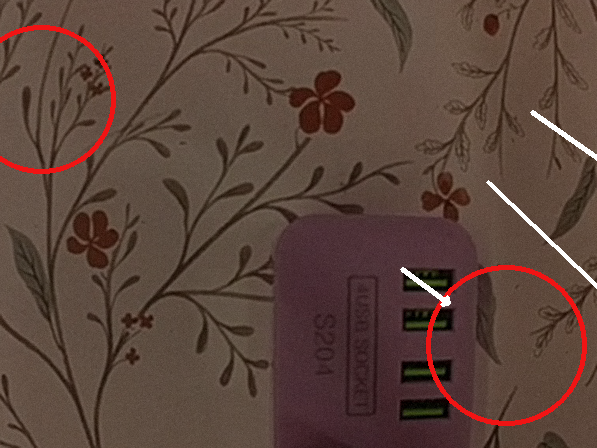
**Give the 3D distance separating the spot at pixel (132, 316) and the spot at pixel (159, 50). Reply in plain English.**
Roughly 0.079 m.

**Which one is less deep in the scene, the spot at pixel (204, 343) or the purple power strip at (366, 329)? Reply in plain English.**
The purple power strip at (366, 329) is nearer.

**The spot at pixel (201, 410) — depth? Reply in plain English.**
Estimated at 0.146 m.

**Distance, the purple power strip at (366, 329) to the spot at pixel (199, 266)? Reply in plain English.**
Looks like 0.053 m.

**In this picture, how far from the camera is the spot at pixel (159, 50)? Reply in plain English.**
Its depth is about 0.154 m.

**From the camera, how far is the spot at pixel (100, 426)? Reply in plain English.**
Depth: 0.143 m.

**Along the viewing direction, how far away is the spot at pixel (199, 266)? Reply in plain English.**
It's roughly 0.149 m from the lens.

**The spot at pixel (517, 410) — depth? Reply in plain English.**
0.152 m or so.

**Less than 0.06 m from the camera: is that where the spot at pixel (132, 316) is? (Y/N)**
N

